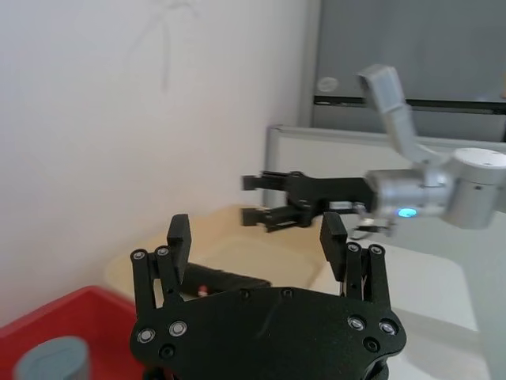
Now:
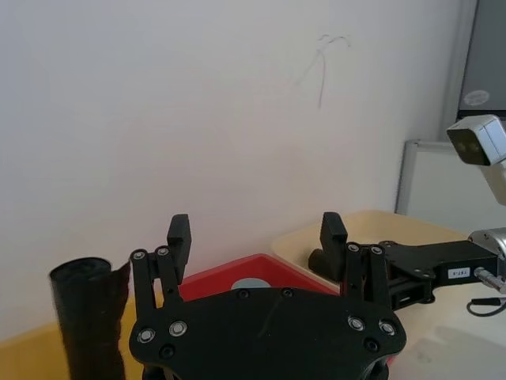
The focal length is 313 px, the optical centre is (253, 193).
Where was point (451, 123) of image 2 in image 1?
[309, 109]
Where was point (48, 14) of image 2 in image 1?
out of view
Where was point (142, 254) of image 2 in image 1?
on the gripper
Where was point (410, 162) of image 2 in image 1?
[274, 149]
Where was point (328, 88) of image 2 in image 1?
[173, 64]
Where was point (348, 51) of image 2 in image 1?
[195, 22]
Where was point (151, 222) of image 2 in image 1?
out of view
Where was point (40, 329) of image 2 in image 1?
out of view
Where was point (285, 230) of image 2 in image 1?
[134, 243]
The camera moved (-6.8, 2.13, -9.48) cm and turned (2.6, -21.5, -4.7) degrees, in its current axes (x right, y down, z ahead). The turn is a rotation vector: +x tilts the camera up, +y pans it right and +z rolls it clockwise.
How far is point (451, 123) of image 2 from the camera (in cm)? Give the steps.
Same point in image 1: (309, 109)
Lens distortion: small
With the camera's turn undone = (309, 109) rotated by (-2.6, 21.5, 4.7) degrees = (452, 123)
Shift in x = 452 - 451 = 1 px, too small to triangulate
Depth by eye ≈ 99.0 cm
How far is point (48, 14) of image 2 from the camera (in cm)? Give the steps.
Same point in image 1: out of view, so can't triangulate
Depth by eye ≈ 32.6 cm
